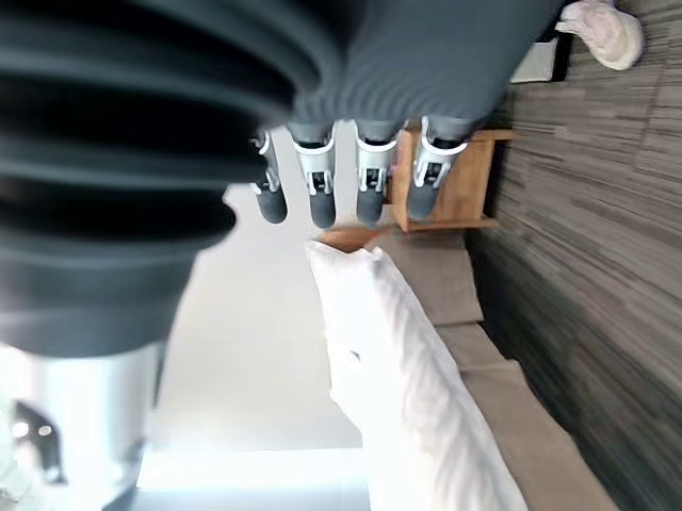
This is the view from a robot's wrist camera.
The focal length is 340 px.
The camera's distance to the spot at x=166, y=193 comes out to 0.06 metres.
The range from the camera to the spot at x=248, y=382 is 1.61 metres.
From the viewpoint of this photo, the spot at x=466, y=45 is 0.06 metres away.
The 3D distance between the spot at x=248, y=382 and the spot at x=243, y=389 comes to 0.05 metres.
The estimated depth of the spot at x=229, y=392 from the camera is 1.63 metres.
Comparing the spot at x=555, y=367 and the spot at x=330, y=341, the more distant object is the spot at x=330, y=341.
